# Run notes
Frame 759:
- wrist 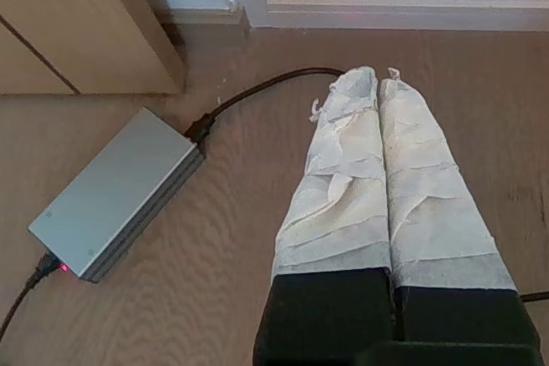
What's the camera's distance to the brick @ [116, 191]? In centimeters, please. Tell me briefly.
70.8 cm or so.

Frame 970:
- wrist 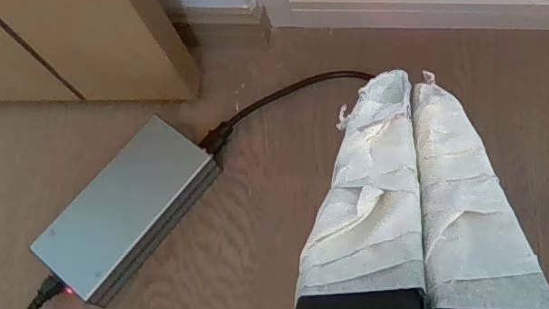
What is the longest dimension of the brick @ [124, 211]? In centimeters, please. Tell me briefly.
I make the brick @ [124, 211] about 21.4 cm.

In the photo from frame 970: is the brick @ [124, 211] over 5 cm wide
Yes.

